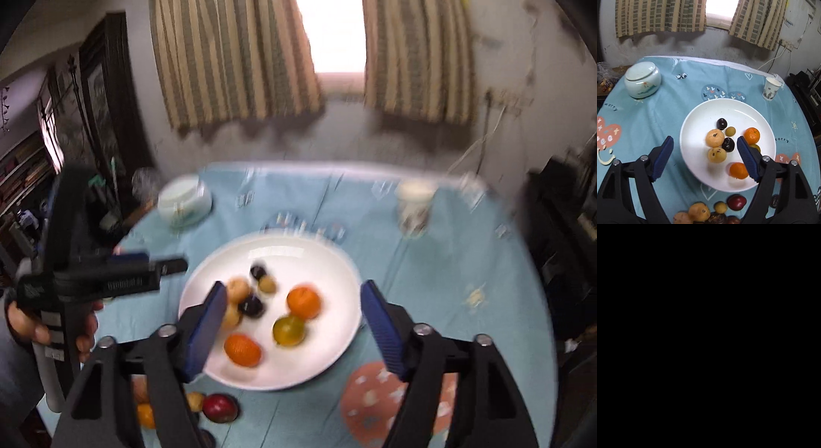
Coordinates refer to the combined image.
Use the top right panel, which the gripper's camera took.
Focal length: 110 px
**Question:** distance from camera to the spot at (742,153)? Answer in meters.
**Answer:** 0.100 m

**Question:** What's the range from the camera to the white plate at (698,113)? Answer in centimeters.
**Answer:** 27.8 cm

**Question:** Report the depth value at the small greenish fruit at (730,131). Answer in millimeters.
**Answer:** 258 mm

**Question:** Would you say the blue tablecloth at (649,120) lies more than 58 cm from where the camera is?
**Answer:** No

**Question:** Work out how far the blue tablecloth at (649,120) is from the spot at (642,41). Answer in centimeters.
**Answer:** 97.0 cm

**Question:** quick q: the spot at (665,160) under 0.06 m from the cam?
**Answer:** No

